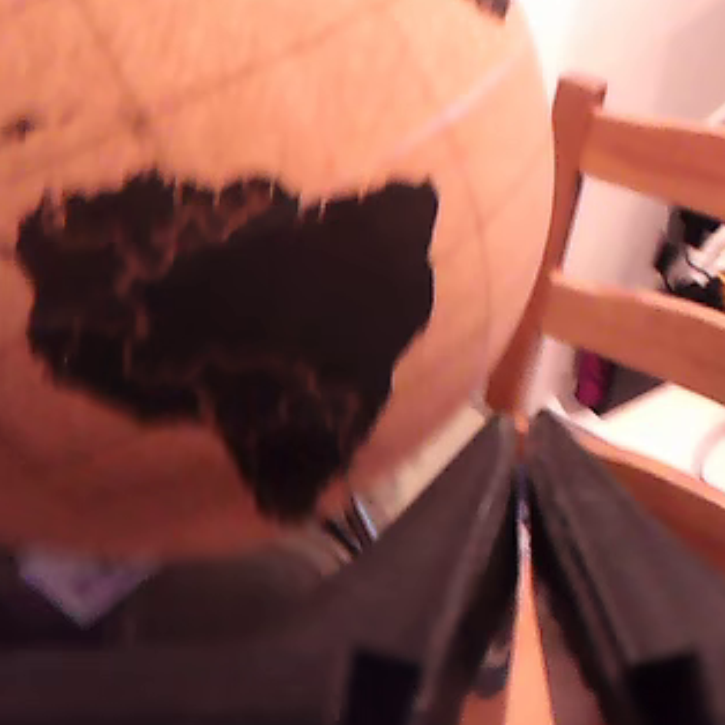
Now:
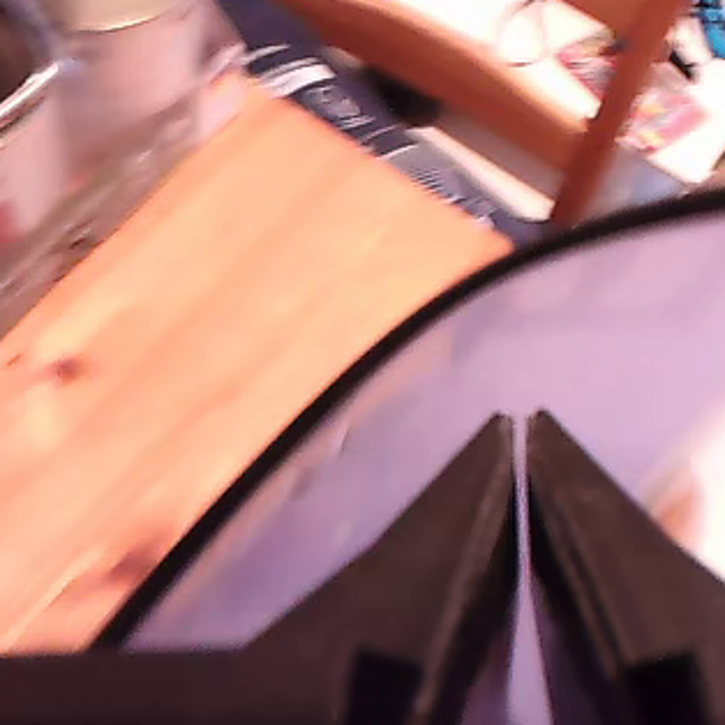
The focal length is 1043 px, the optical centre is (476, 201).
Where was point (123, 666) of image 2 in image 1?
on the gripper
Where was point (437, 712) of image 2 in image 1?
on the gripper
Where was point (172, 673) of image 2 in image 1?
on the gripper
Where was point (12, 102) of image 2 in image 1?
hidden
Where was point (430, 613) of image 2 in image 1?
on the gripper
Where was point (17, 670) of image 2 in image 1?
on the gripper
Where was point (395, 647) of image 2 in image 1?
on the gripper
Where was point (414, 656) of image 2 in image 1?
on the gripper
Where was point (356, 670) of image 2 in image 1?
on the gripper
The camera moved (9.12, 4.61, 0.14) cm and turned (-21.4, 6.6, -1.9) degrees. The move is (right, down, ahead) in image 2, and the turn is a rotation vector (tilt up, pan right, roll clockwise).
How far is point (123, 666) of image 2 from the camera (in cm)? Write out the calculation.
In image 1: it moves with the camera, so can't triangulate
Estimated depth ≈ 5.8 cm
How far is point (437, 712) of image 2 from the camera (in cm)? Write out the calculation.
In image 1: it moves with the camera, so can't triangulate
Estimated depth ≈ 7.8 cm
